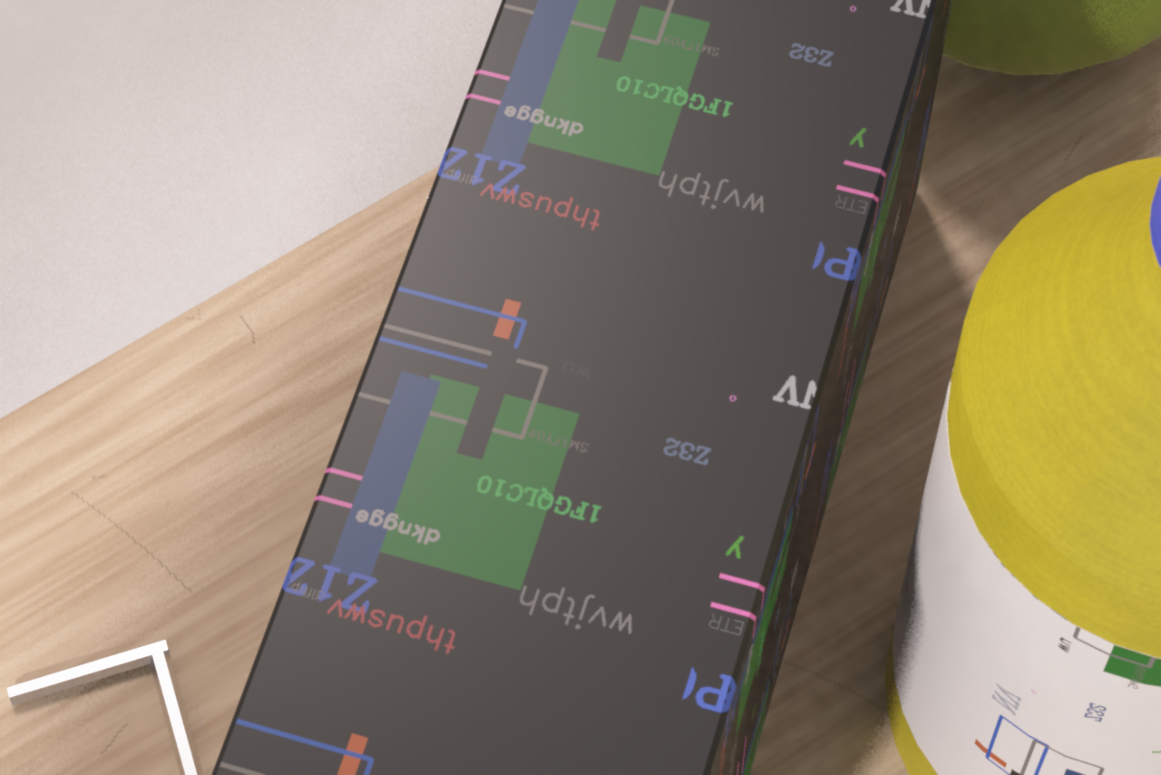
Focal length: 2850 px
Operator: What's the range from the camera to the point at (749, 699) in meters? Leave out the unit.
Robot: 0.402
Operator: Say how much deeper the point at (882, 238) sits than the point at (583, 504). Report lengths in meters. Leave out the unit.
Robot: 0.058
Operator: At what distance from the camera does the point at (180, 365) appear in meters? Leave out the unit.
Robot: 0.493
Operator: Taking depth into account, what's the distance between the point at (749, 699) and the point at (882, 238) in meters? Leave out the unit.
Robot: 0.076
